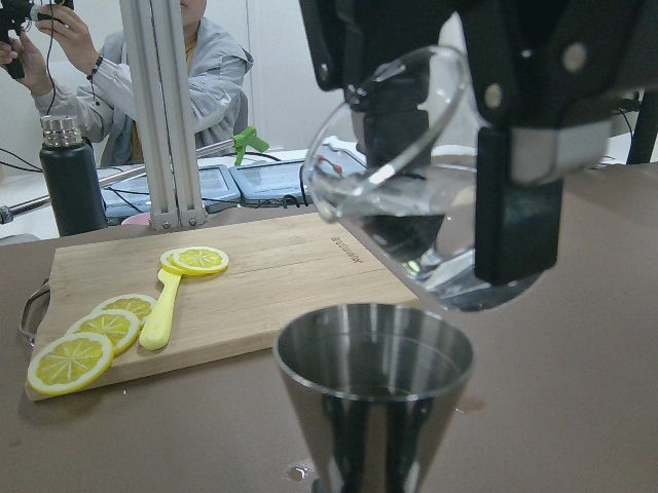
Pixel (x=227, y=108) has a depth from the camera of 134.7 centimeters.
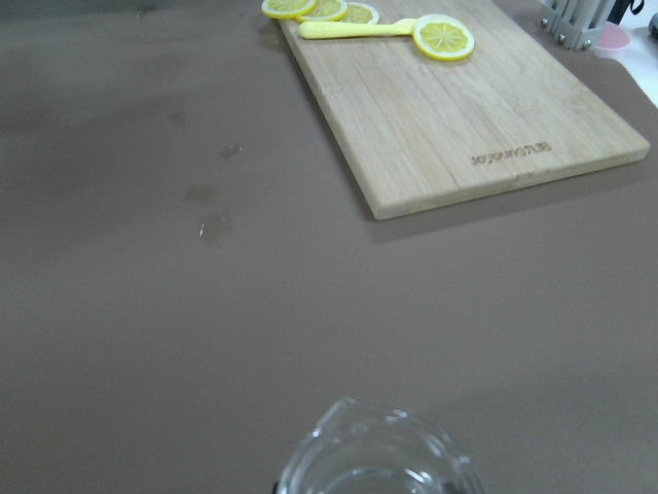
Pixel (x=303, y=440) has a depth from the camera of 25.1 centimeters.
